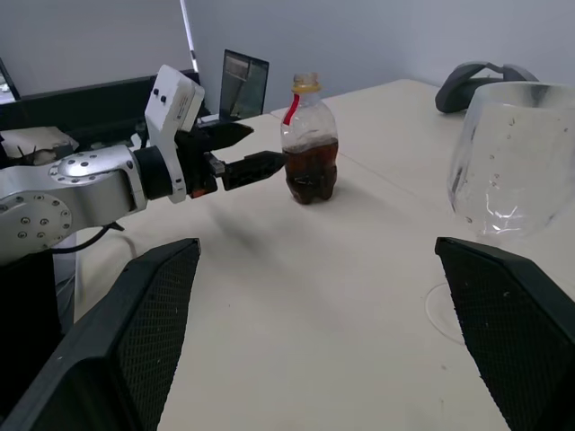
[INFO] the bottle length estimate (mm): 142
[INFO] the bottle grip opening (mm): 64
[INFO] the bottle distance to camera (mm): 392
